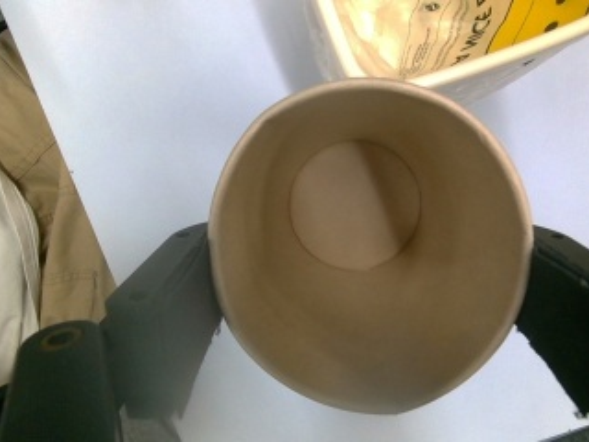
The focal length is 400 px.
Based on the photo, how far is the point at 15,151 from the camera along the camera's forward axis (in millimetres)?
470

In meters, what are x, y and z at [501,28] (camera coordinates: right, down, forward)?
(0.147, -0.137, 0.271)

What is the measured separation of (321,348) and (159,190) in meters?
0.31

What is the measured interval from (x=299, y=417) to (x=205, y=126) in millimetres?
291

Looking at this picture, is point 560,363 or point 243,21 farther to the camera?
point 243,21

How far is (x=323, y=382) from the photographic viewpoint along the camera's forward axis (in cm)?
8.3

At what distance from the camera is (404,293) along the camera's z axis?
4.77 inches

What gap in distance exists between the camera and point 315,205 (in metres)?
0.16

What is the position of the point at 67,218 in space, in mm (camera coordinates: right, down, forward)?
(-249, -3, 461)

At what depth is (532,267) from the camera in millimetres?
75

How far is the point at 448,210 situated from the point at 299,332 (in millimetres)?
55

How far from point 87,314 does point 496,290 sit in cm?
48.4

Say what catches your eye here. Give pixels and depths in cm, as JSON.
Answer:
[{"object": "cup", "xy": [370, 240], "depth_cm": 16.1}]

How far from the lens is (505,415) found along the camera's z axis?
383 mm

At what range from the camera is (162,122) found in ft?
1.19

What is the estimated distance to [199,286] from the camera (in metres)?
0.08

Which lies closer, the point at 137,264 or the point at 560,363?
the point at 560,363

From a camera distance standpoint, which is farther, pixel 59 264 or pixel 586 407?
pixel 59 264
